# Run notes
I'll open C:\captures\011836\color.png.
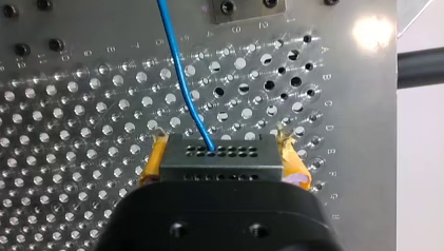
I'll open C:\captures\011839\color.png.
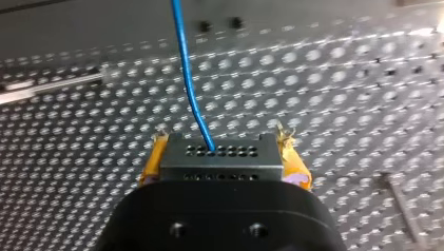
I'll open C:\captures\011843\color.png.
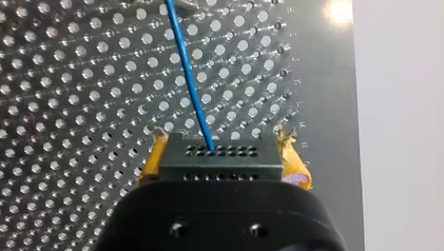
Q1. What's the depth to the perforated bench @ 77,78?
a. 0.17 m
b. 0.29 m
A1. b

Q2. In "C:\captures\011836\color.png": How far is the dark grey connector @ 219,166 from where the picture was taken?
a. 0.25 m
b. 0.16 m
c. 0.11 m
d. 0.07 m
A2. c

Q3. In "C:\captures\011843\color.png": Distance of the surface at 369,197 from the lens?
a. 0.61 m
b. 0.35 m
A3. b

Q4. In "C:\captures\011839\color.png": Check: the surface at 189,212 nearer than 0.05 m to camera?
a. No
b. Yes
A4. a

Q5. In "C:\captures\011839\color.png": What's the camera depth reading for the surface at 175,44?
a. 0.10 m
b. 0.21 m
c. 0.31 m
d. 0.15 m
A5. c

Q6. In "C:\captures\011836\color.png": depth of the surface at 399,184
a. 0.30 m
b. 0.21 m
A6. a

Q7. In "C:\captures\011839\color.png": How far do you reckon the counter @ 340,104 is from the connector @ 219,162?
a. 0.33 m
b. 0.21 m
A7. b

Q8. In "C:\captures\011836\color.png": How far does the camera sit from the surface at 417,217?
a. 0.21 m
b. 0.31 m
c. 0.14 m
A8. b

